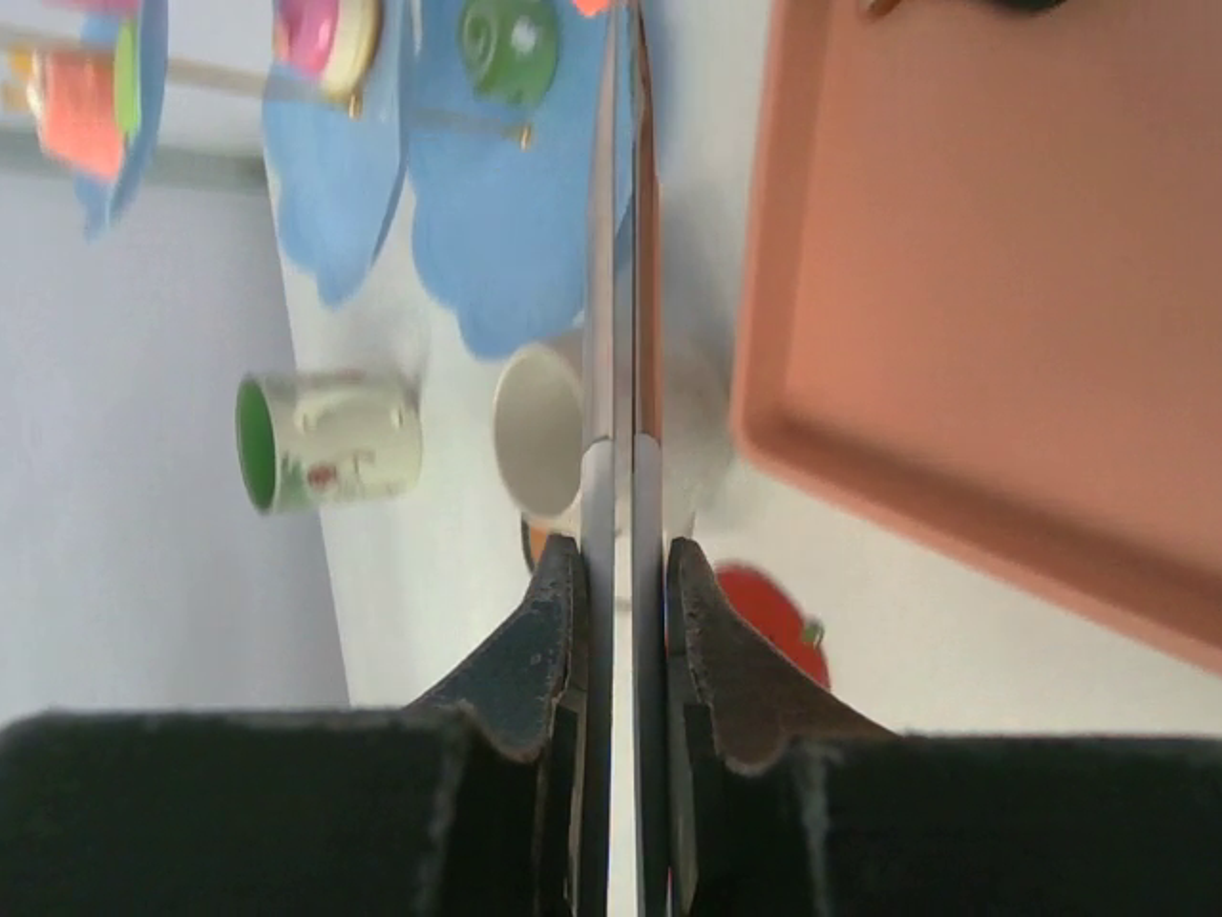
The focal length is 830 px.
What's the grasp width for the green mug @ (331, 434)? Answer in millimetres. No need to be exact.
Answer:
About 96mm, judging by the image.
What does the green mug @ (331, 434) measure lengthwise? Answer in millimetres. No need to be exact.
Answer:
Around 149mm long.
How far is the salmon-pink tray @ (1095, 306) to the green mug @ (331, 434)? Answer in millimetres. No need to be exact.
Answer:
About 501mm.
